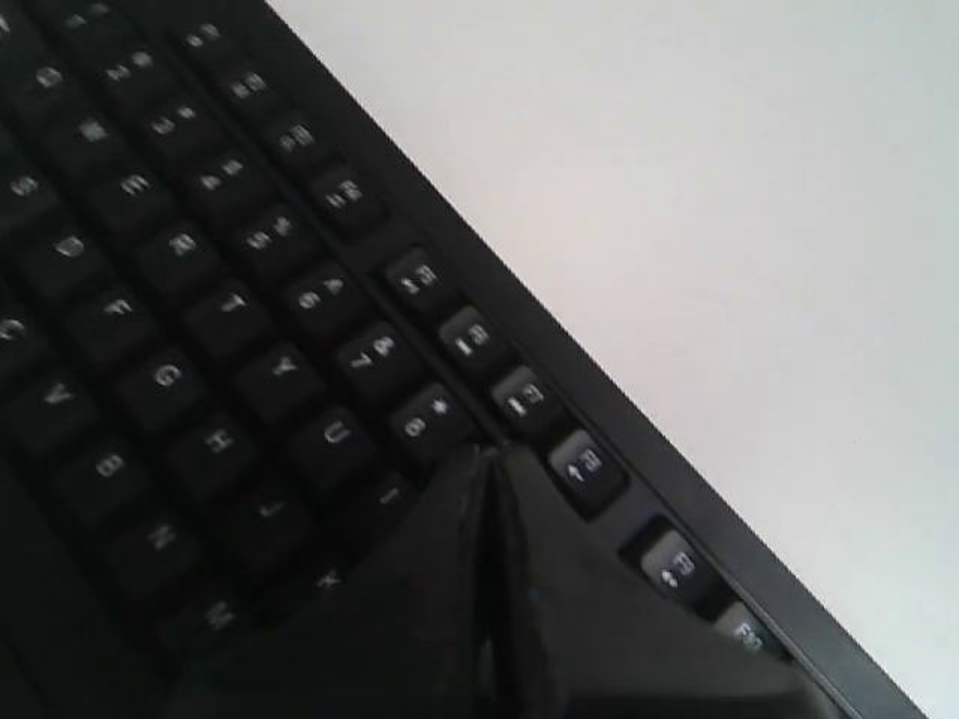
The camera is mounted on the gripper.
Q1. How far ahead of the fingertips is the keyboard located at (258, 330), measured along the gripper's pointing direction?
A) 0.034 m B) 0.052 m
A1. B)

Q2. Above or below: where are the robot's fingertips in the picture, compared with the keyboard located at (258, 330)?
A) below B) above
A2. A)

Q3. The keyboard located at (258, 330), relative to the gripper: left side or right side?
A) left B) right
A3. A)

